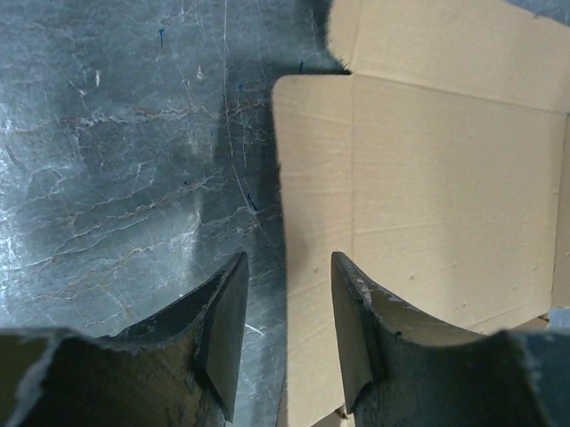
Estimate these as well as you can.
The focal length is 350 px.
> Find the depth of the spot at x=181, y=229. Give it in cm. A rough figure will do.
It's about 17 cm away.
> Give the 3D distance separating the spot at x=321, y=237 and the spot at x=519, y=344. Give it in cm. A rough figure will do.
Approximately 17 cm.
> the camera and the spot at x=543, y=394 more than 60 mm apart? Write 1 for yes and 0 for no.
0
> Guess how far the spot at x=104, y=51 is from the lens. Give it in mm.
That's 127 mm.
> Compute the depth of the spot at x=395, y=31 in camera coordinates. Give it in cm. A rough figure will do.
Looks like 19 cm.
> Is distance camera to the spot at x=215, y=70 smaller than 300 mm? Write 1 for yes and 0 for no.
1
